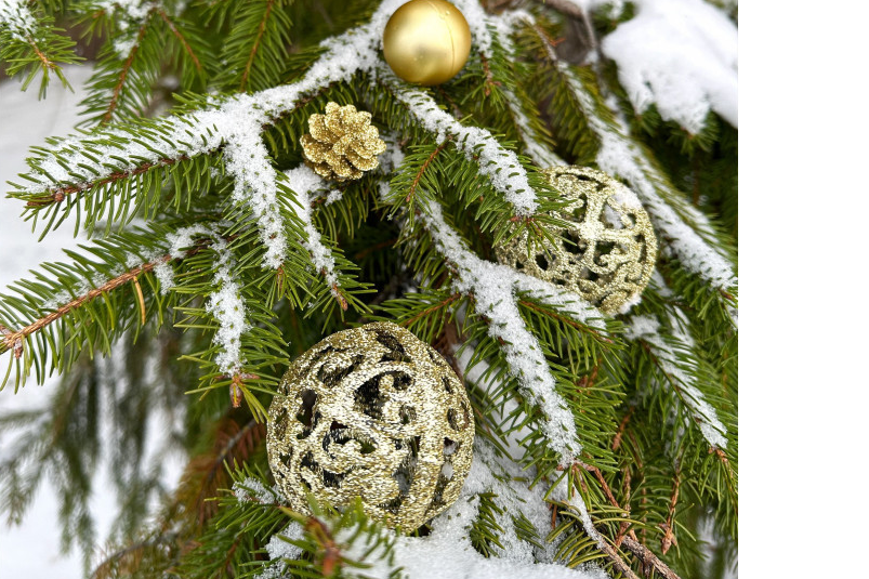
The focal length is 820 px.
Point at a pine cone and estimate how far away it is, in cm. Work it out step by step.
Location: (341, 143)
Endpoints: (301, 135), (383, 150)
Apparent size = sqrt((383 - 301)**2 + (150 - 135)**2) = 83 px
True size ~ 3.6 cm
Distance from the camera = focal length * true size / apparent size = 820 * 3.6 / 83 = 35.6 cm
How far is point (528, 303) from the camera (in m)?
0.352
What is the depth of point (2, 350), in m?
0.294
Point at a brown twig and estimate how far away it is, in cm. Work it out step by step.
Location: (88, 298)
Endpoints: (5, 341), (207, 241)
Apparent size = sqrt((207 - 5)**2 + (341 - 241)**2) = 225 px
True size ~ 8.6 cm
Distance from the camera = focal length * true size / apparent size = 820 * 8.6 / 225 = 31.3 cm
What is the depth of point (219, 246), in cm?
34.2
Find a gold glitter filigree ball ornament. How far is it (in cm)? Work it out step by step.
Location: (372, 426)
Endpoints: (275, 398), (470, 457)
Apparent size = sqrt((470 - 275)**2 + (457 - 398)**2) = 204 px
True size ~ 7.8 cm
Distance from the camera = focal length * true size / apparent size = 820 * 7.8 / 204 = 31.4 cm
